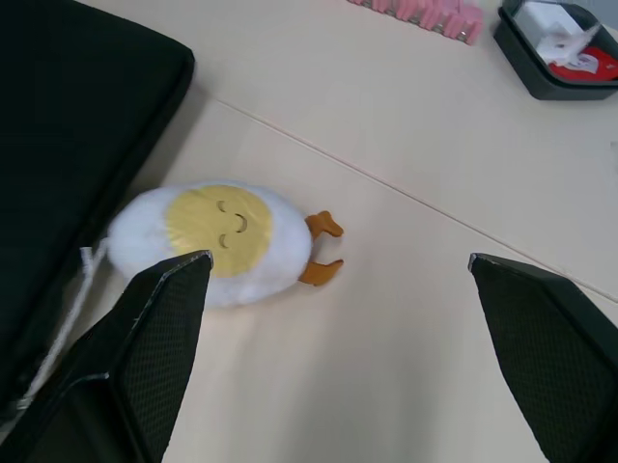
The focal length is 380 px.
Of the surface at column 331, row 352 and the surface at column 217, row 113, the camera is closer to the surface at column 331, row 352.
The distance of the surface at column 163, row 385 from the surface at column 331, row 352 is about 13 cm.
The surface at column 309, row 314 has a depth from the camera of 19 cm.
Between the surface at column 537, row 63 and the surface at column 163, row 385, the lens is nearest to the surface at column 163, row 385.
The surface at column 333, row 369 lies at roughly 18 cm from the camera.
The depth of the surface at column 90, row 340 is 6 cm.
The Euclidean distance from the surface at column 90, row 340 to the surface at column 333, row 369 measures 14 cm.
